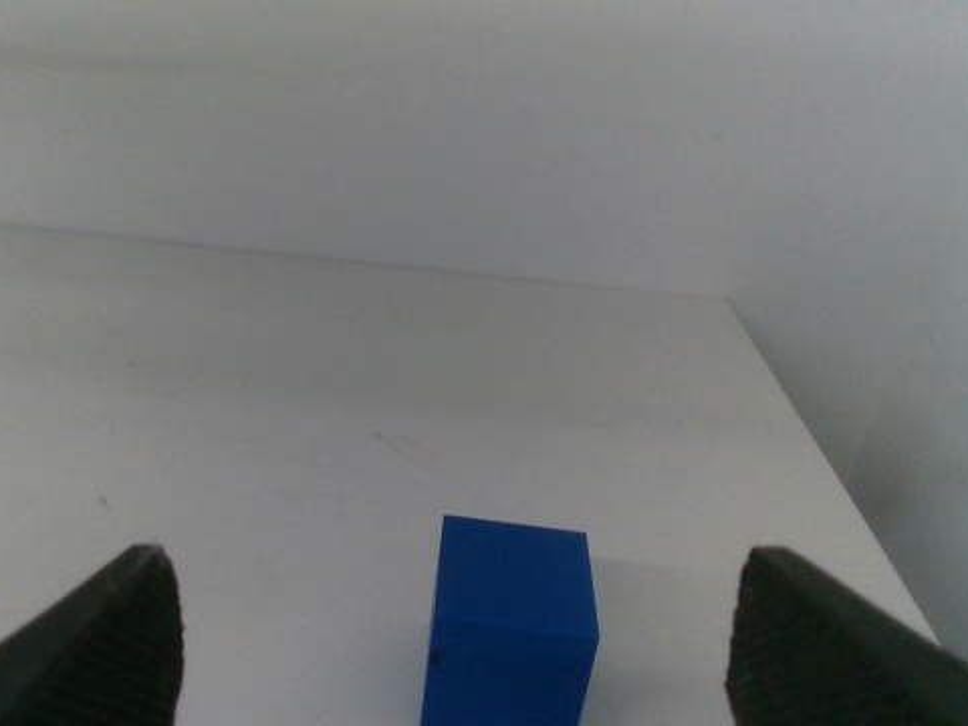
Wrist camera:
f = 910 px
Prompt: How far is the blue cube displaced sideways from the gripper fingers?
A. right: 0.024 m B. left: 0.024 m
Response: A

